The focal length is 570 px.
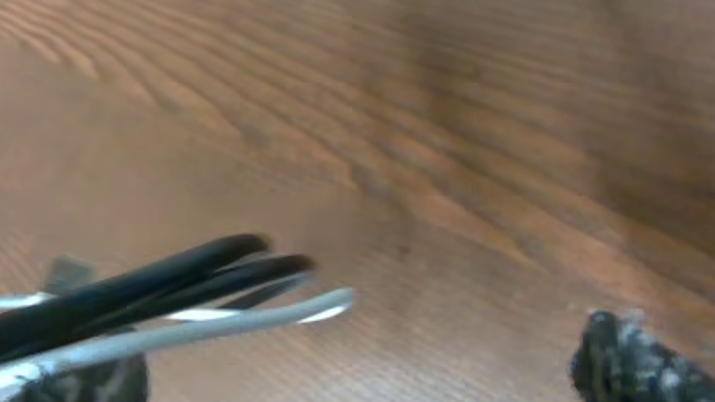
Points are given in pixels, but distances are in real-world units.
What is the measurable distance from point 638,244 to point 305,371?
0.155 metres

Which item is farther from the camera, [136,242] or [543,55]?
[136,242]

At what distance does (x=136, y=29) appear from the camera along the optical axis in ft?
1.397

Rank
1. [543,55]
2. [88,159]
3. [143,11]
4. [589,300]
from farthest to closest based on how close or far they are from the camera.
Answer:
[143,11], [88,159], [543,55], [589,300]

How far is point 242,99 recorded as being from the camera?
0.350m

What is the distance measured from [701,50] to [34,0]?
0.535 m

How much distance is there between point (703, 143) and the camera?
9.03 inches

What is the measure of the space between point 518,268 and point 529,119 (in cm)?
7.0

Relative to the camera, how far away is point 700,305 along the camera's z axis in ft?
0.696

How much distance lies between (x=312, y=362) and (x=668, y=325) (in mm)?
150

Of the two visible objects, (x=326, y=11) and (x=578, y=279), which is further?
(x=326, y=11)

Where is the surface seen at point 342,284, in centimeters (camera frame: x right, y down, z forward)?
(-0.7, 4.0, 27.8)

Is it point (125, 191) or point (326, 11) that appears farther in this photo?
point (125, 191)

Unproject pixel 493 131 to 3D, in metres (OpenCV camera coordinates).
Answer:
(0.064, -0.033, 0.270)

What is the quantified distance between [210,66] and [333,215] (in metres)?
0.152

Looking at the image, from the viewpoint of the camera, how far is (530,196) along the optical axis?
253 millimetres

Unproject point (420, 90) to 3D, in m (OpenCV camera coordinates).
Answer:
(0.032, -0.057, 0.296)

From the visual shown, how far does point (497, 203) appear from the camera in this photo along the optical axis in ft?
0.847

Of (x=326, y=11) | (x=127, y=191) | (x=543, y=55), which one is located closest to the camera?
(x=543, y=55)

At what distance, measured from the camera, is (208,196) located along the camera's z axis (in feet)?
1.099

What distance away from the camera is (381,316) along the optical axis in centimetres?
26.4

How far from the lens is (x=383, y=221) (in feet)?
0.919

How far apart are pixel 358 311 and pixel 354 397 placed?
0.038 m
